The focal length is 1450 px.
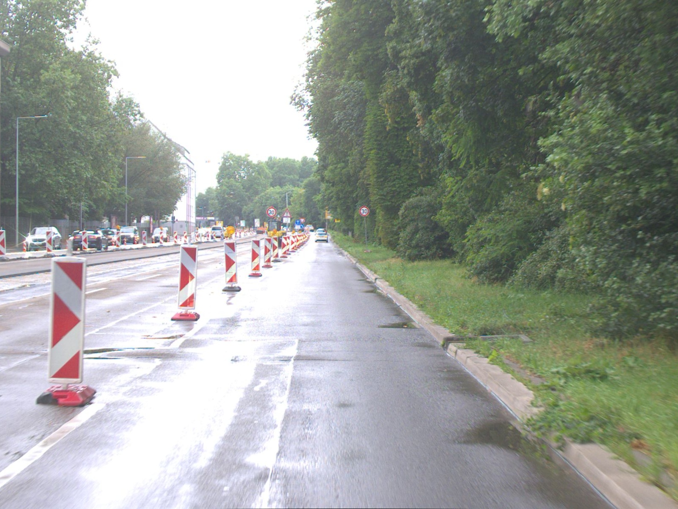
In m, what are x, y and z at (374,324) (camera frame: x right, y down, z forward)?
(0.57, 1.12, 23.25)

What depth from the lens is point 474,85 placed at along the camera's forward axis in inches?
1151

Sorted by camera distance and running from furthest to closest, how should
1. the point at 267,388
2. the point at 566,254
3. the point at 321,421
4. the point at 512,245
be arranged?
the point at 512,245, the point at 566,254, the point at 267,388, the point at 321,421

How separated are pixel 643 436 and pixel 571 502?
5.04 feet

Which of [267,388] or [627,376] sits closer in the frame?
[627,376]

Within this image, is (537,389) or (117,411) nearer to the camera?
(117,411)

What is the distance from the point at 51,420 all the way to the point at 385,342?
28.1ft

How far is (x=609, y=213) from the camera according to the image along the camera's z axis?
1792 centimetres

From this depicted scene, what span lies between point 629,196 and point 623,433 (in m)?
5.54

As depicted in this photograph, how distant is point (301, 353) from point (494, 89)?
1444cm

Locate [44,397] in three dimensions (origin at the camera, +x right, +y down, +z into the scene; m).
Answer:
(-2.65, 1.27, 13.06)

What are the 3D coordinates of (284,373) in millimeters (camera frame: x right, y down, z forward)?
(-589, 1270, 15615)

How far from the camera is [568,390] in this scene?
12.9 metres

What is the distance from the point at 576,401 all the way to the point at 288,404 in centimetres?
268

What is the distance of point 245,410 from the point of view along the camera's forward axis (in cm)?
1233

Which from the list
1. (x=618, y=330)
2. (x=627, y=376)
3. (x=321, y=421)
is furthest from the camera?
(x=618, y=330)

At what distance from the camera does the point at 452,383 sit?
14.9 metres

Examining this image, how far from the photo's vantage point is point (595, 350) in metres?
16.0

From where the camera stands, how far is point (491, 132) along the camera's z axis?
31138 mm

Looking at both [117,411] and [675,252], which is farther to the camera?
[675,252]

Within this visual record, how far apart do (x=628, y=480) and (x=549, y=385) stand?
5.15m

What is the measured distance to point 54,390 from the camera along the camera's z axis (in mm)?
12596

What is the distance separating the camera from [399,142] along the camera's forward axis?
6334 centimetres
